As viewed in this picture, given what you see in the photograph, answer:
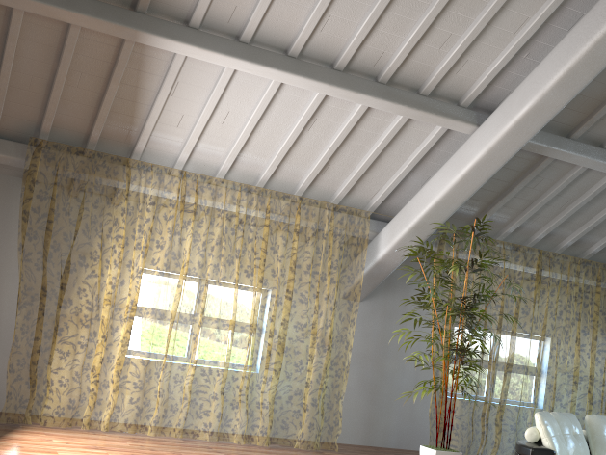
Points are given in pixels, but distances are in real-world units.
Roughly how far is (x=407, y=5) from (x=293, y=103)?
1.49m

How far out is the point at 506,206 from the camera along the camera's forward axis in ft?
30.9

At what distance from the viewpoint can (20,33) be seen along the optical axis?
7.05 metres

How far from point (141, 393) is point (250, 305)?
7.65 feet

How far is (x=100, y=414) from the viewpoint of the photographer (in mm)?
14637

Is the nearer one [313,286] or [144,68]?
[144,68]

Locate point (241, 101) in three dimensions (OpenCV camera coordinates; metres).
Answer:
(-0.55, -1.13, 7.80)

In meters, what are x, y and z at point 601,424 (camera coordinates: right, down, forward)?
(2.79, 1.84, 7.79)

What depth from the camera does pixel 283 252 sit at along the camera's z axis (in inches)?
564

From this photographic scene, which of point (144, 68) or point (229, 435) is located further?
point (229, 435)

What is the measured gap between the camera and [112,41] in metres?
7.15

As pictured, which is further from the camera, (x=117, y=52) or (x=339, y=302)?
(x=339, y=302)

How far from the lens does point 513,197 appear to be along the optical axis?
364 inches

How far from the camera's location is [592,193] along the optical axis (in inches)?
359

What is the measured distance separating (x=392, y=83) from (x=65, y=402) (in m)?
9.55

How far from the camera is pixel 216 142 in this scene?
8.29 metres

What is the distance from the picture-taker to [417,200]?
8559mm

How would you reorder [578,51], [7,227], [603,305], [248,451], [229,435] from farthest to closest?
1. [603,305]
2. [229,435]
3. [7,227]
4. [248,451]
5. [578,51]

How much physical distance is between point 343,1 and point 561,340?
7757 millimetres

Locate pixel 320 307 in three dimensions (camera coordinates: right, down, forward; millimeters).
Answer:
(287, 1317, 13943)

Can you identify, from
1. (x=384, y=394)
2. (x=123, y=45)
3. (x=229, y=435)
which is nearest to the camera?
(x=123, y=45)

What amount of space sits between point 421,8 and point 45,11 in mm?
2885

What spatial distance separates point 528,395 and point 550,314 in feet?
4.74
